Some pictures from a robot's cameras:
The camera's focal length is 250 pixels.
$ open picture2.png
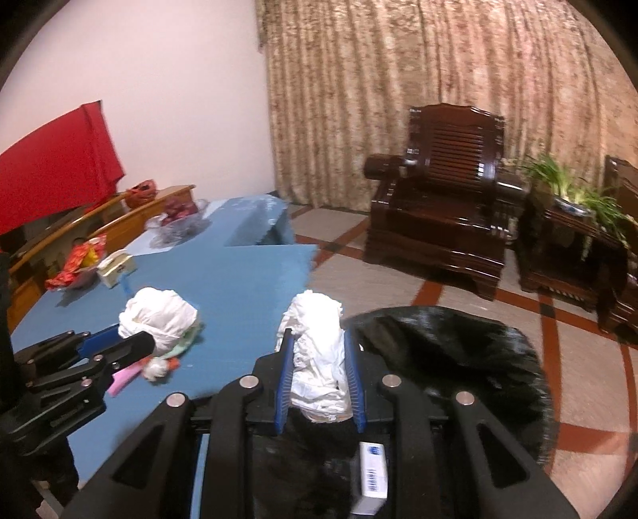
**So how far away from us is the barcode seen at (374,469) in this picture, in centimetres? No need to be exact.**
23

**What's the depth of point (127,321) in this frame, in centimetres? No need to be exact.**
14

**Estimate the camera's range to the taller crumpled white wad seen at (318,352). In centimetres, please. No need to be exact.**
11

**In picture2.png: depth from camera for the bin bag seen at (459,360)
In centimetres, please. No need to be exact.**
29

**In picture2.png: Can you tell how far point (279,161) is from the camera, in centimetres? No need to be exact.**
250

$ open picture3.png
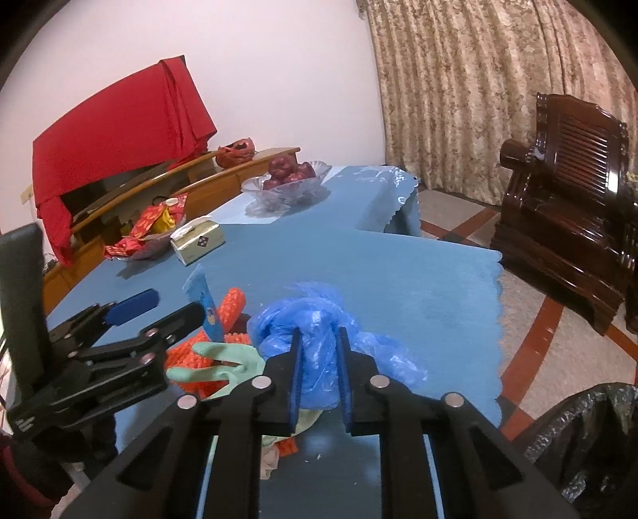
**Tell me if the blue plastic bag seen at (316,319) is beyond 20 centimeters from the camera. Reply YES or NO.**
NO

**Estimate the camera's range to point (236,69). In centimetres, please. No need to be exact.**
122

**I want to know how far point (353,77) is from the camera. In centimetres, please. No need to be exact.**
171

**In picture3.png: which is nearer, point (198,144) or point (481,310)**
point (481,310)

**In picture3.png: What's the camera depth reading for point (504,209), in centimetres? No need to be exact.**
87

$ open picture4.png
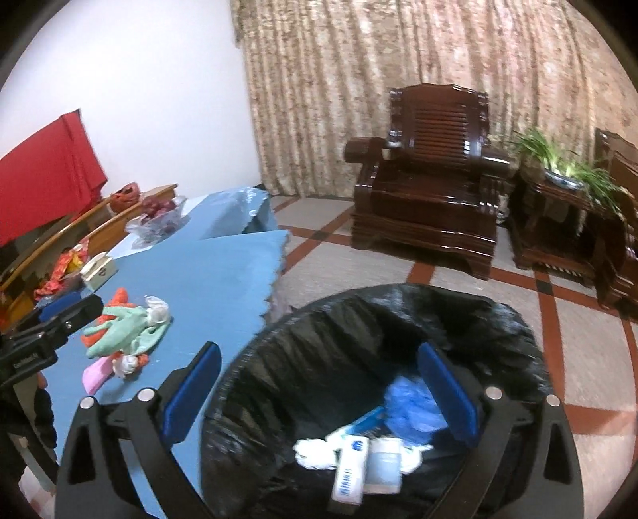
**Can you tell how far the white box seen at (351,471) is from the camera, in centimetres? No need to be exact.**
21

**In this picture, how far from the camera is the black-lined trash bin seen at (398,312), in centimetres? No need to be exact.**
29

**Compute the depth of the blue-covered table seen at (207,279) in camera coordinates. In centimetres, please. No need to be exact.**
45

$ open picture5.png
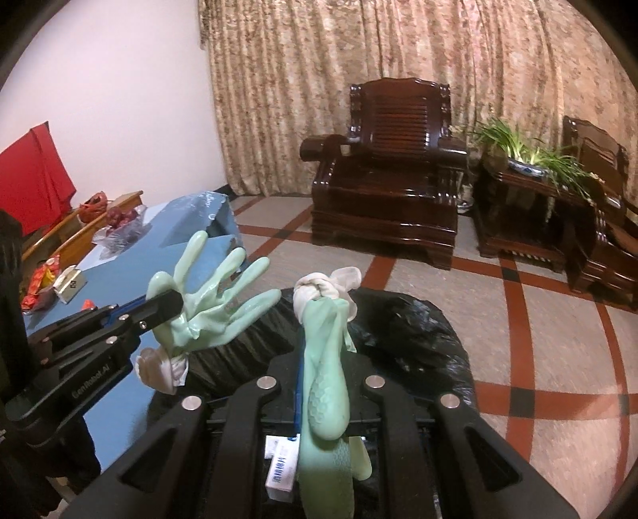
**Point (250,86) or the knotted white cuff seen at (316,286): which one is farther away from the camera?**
point (250,86)

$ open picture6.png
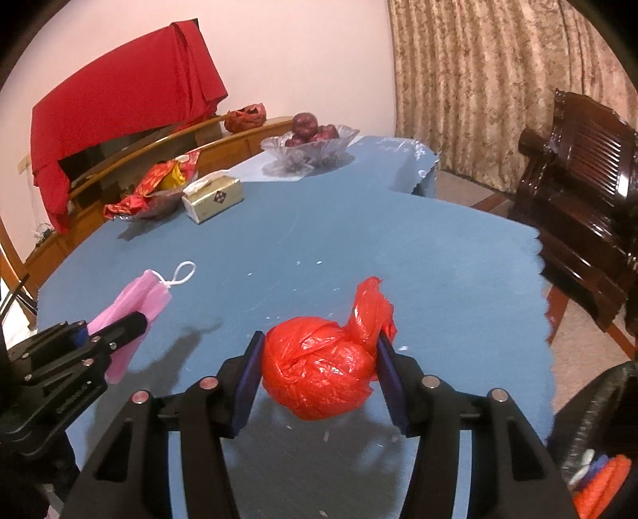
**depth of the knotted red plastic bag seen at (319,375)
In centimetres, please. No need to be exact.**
10

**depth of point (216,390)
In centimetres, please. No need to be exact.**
7

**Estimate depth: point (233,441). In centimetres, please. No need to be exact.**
15

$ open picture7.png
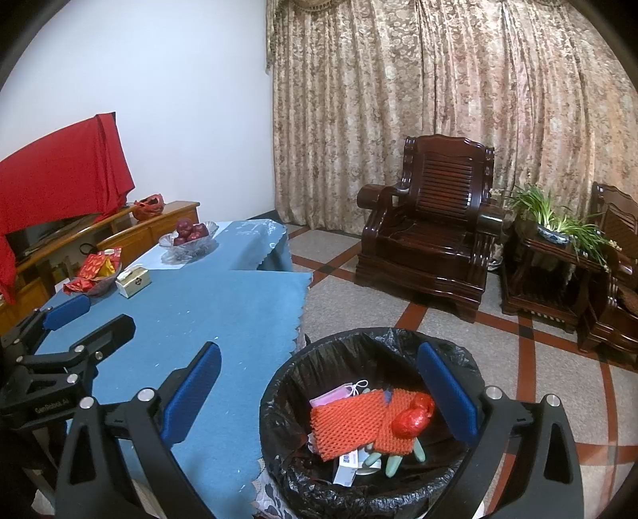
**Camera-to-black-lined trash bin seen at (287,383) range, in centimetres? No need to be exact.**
37

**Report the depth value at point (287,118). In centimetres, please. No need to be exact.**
228

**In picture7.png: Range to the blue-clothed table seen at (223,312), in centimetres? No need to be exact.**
57

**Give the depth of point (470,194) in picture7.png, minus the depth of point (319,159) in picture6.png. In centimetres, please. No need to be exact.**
87

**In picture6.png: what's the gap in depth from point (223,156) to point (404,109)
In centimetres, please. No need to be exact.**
79

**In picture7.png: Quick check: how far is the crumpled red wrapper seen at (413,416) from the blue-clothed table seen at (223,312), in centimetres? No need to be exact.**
48

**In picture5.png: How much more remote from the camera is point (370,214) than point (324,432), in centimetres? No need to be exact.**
112

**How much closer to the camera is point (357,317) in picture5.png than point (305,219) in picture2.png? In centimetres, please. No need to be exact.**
187

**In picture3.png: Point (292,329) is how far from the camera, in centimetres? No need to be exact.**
13

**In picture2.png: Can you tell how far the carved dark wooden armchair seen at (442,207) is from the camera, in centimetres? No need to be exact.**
121

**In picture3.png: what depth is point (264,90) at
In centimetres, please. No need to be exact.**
142

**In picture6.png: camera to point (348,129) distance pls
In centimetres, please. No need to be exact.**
61

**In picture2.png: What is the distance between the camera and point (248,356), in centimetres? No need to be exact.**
33

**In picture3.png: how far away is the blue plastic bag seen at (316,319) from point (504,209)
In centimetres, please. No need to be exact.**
117

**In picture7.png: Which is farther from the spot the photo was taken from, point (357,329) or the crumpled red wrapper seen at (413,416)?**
point (357,329)

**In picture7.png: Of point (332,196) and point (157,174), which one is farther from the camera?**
point (332,196)

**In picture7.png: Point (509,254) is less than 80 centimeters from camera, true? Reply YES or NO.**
NO

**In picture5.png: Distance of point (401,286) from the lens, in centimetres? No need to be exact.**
108

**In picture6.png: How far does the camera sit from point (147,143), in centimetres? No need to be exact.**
97

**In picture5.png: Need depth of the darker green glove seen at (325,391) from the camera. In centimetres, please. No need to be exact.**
8

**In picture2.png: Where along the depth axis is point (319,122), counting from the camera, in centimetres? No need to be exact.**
200

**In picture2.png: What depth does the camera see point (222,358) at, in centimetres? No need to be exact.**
33

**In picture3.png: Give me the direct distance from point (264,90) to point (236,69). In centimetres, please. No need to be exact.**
30

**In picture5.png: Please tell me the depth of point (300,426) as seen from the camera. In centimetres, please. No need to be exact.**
7

